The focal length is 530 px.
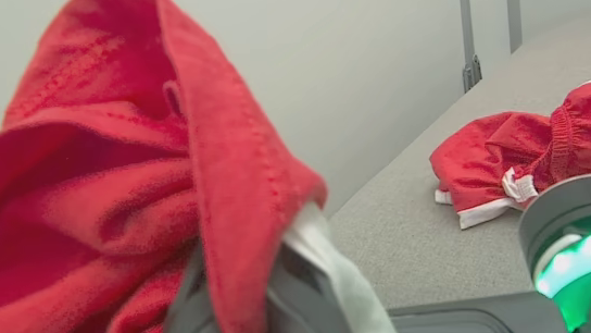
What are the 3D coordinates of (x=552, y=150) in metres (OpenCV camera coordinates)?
(0.229, -0.014, 0.480)

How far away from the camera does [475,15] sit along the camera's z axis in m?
1.486

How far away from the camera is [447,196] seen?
56.0cm

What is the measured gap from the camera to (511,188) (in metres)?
0.495

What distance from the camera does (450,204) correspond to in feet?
1.835

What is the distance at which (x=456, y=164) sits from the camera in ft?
1.790

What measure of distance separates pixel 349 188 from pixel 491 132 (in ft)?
1.977

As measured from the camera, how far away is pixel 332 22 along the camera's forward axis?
104.5cm

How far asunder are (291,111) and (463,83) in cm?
79.4

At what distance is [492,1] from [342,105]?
24.80 inches

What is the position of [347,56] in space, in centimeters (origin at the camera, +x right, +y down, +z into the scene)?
(10.7, -22.6, 109.3)

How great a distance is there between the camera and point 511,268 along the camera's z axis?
456 millimetres

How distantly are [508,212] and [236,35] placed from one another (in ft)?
1.675

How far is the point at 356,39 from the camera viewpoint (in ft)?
3.652

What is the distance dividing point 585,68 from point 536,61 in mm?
103

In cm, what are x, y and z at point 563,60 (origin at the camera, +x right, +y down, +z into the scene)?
(45.0, -17.8, 90.8)

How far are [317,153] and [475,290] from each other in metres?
0.617

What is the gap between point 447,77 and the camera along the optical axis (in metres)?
1.477
